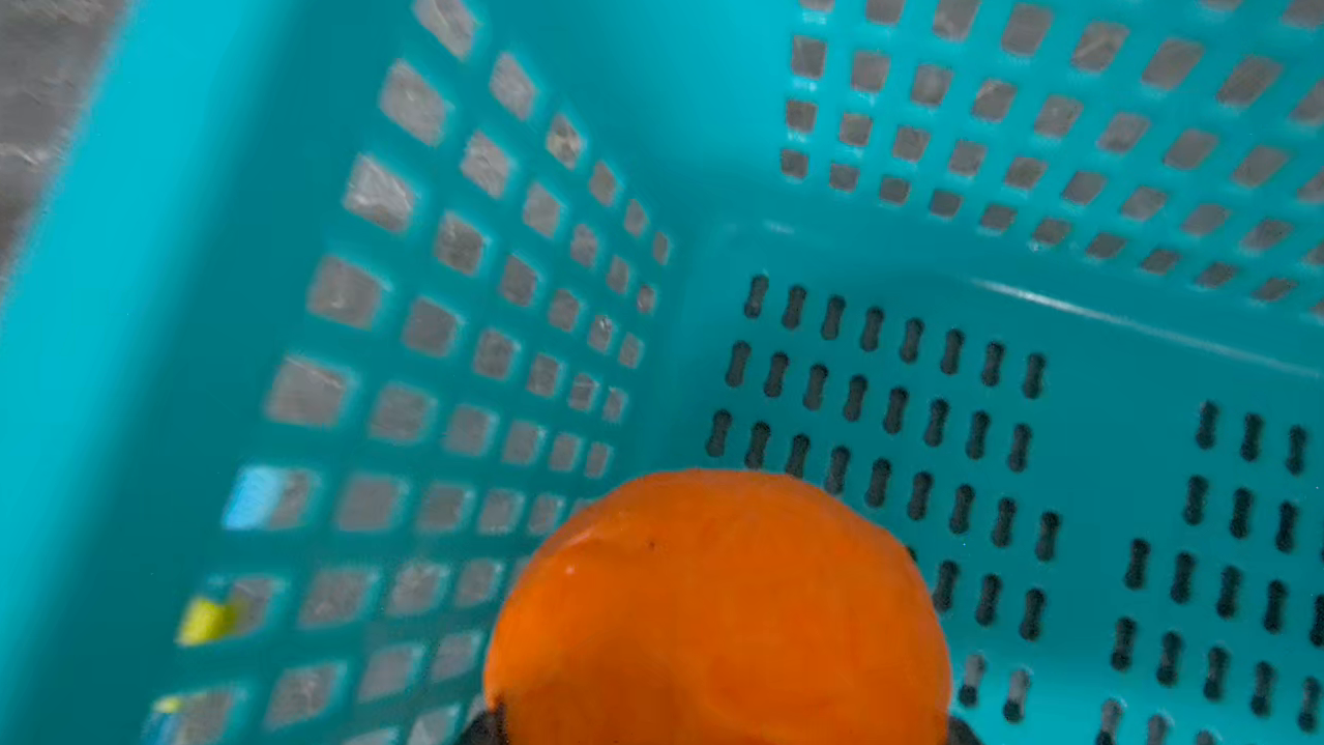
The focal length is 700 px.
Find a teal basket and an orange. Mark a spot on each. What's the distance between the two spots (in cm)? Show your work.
Teal basket: at (1235, 410), depth ≈ 14.8 cm
Orange: at (717, 656), depth ≈ 7.3 cm
Offset across the image ≈ 11.0 cm
Depth offset = 14.8 - 7.3 = 7.5 cm
Total distance = √(offset across the image² + depth offset²) = √(11.0² + 7.5²) = 13.3 cm
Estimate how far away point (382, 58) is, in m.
0.07
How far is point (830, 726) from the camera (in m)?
0.07
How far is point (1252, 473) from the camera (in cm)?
14.5
